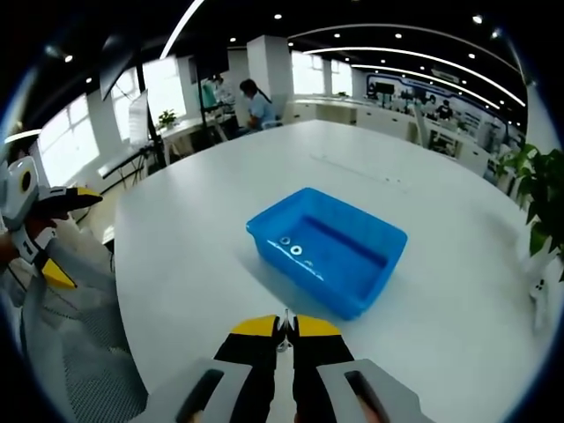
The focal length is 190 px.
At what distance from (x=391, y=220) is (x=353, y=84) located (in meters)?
6.67

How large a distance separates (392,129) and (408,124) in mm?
248

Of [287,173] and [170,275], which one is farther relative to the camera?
[287,173]

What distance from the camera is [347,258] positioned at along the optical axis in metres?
0.24

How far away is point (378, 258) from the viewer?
0.747ft

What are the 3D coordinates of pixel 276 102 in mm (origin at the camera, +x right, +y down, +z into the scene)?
(-97, -1457, 1904)

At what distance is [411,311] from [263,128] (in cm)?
214.0

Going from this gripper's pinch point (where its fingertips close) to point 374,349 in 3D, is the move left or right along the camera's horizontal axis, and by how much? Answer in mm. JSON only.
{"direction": "right", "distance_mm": 90}

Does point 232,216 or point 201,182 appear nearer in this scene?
point 232,216

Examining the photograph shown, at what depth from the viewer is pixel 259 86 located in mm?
3085

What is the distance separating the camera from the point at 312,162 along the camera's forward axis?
0.49 m

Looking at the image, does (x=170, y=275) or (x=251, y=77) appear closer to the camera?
(x=170, y=275)

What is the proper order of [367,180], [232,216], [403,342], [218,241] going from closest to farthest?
[403,342] → [218,241] → [232,216] → [367,180]

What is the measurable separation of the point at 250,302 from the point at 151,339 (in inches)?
5.74

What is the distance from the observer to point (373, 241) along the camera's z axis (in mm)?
229

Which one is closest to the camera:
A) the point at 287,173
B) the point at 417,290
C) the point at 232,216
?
the point at 417,290

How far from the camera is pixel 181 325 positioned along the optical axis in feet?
0.58

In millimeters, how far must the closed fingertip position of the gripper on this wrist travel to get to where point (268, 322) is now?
39

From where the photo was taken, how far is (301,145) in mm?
617

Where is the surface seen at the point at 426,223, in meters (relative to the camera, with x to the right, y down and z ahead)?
(0.272, -0.001, 0.280)

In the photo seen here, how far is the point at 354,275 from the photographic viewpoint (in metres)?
0.22

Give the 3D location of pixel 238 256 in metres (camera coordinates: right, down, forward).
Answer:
(-0.066, 0.046, 0.259)

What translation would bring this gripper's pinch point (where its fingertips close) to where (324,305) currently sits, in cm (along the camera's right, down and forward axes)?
(4.1, 2.9, 6.6)

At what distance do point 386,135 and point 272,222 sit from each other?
2.904 ft

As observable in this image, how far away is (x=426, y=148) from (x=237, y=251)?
4.003ft

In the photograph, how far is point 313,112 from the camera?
267.5 cm

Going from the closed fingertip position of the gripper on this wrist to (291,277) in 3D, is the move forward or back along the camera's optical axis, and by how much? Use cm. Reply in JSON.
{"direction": "forward", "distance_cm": 9.3}
